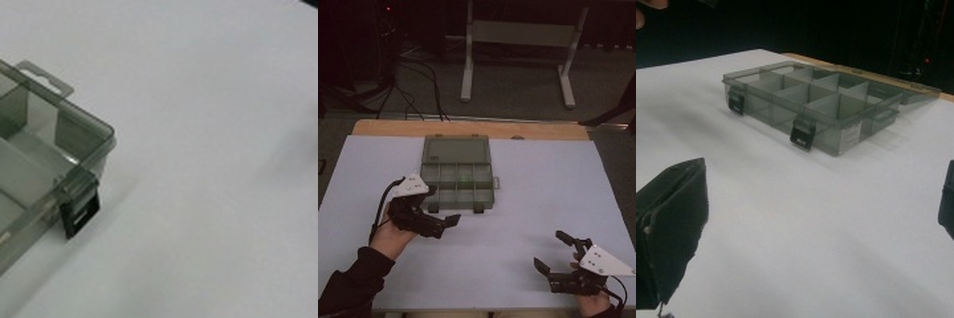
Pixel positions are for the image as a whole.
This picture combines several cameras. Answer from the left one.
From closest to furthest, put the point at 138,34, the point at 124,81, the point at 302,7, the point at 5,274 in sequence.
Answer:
the point at 5,274, the point at 124,81, the point at 138,34, the point at 302,7

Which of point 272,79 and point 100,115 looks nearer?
point 100,115

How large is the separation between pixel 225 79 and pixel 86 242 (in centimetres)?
19.8

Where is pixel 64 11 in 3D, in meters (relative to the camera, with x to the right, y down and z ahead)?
(-0.083, -0.130, 0.399)

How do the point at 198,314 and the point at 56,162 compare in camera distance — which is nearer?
the point at 198,314

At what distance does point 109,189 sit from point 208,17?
23.8cm

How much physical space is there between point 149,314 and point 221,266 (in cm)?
5.4

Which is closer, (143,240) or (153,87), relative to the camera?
(143,240)

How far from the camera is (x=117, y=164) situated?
0.29 meters

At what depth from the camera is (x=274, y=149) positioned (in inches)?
13.41

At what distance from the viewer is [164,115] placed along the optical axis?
337 mm

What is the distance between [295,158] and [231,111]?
58 mm

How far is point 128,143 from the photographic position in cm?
30.9

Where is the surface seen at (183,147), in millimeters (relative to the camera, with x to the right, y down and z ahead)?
(16, -8, 320)

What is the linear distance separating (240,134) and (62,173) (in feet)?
0.45

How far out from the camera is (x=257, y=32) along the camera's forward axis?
17.58 inches

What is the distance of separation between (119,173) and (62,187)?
7.0 centimetres

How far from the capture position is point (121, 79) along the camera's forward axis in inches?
13.93

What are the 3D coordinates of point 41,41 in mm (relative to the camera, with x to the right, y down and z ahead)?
(-95, -94, 362)

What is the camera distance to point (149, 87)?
0.35 metres

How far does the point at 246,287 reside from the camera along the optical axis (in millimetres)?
258

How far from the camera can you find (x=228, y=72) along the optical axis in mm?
392

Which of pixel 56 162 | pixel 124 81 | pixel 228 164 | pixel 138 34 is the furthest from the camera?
pixel 138 34
